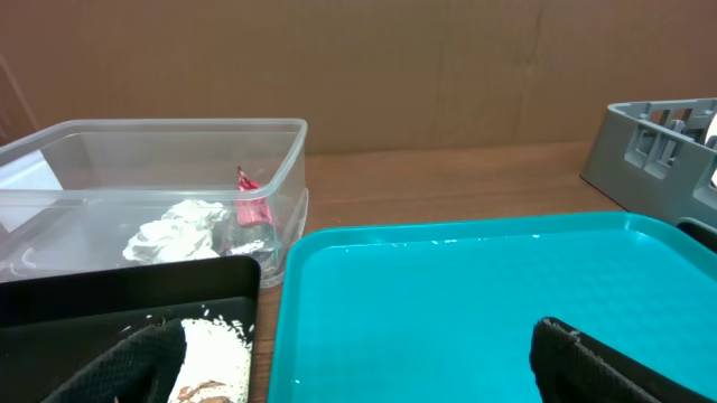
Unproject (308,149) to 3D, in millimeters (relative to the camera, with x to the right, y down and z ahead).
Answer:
(-88, -90, 617)

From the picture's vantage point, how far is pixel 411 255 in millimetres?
378

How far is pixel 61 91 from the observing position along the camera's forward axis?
542 mm

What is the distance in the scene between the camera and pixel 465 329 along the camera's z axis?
29.7 cm

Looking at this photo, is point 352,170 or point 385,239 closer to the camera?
point 385,239

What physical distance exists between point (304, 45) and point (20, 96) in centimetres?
43.3

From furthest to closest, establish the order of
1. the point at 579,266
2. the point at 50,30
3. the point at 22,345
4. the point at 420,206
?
the point at 50,30
the point at 420,206
the point at 579,266
the point at 22,345

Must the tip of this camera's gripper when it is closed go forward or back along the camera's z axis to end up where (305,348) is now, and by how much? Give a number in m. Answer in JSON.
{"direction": "forward", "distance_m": 0.189}

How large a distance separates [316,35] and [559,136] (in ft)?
1.481

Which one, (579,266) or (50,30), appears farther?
(50,30)

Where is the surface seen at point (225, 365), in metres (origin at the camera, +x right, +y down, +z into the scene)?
(-0.098, 0.119, 0.264)

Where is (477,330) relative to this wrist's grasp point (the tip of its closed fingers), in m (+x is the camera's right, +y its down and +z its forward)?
(0.097, 0.071, 0.200)

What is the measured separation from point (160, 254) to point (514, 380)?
31.6 cm

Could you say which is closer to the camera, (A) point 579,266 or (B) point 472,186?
(A) point 579,266

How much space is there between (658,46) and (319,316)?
0.676m

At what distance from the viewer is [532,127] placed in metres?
0.630

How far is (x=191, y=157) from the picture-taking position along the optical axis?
0.469 metres

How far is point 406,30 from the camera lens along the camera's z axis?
53.3cm

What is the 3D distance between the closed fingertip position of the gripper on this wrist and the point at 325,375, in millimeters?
195

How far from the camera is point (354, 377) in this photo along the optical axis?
262 mm

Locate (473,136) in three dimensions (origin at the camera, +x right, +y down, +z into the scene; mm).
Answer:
(195, -115, 628)

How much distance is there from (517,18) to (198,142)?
486 mm

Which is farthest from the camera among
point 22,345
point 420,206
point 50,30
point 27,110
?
point 27,110

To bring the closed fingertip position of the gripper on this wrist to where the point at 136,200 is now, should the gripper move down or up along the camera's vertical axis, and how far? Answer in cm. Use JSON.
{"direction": "up", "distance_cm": 3.5}

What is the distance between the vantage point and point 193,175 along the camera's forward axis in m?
0.484

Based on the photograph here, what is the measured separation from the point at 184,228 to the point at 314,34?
343 millimetres

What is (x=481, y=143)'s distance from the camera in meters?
0.637
